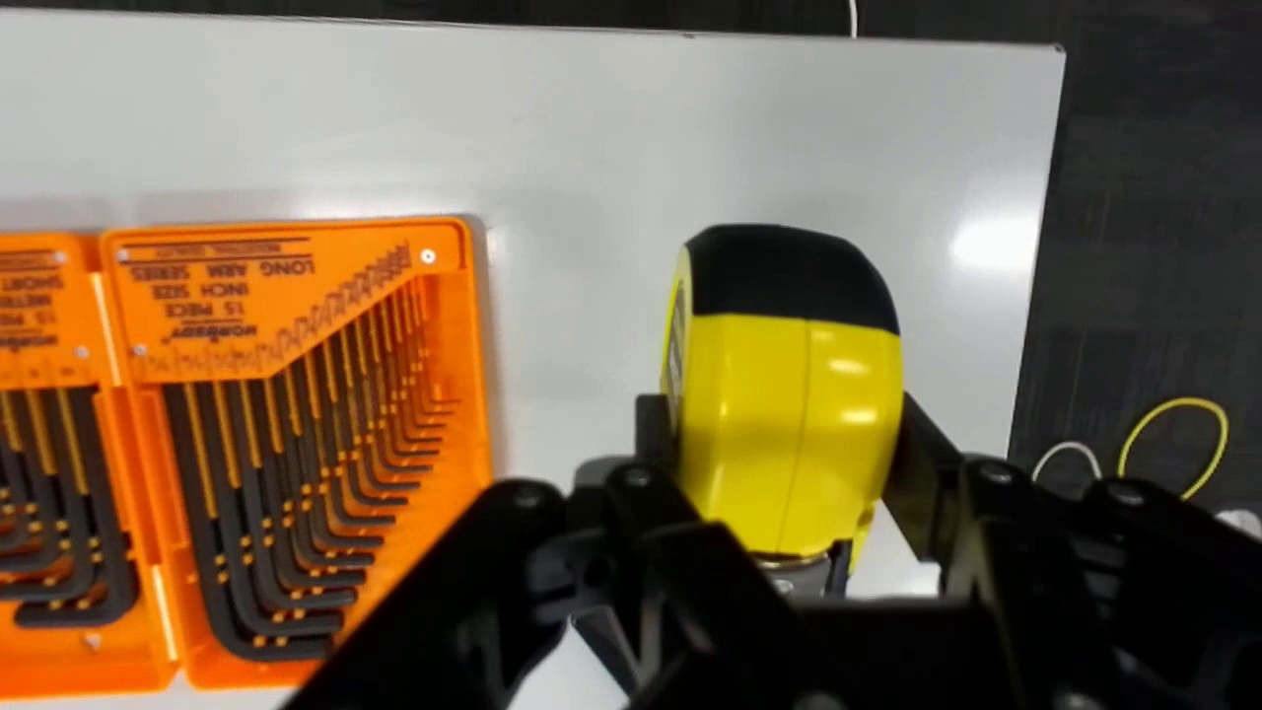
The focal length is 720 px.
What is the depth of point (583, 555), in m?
0.116
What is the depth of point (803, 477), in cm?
14.3
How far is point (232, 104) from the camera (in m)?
0.266
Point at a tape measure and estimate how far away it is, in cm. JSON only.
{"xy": [782, 358], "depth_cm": 14.0}
